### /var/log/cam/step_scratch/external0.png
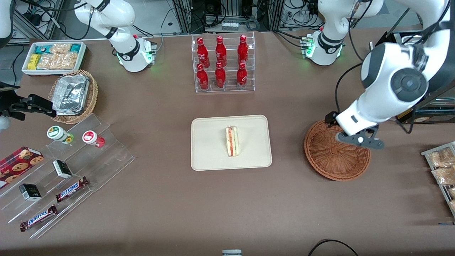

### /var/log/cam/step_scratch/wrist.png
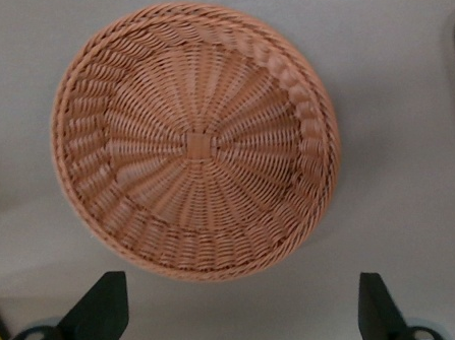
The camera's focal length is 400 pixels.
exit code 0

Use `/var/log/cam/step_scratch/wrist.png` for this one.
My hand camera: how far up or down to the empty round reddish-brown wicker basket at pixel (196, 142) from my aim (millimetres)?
18 up
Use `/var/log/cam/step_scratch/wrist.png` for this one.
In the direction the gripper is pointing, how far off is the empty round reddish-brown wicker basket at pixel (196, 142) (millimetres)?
275
